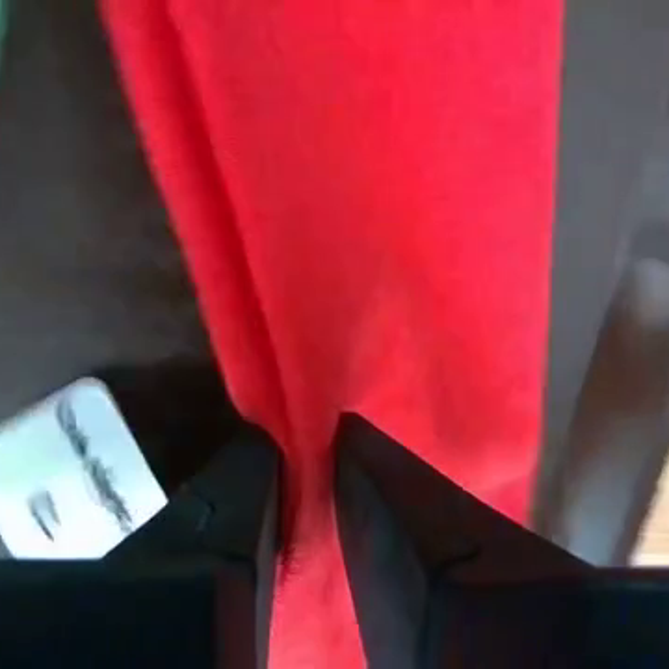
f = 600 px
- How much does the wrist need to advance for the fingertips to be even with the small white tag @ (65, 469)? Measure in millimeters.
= 24
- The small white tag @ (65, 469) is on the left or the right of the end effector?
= left
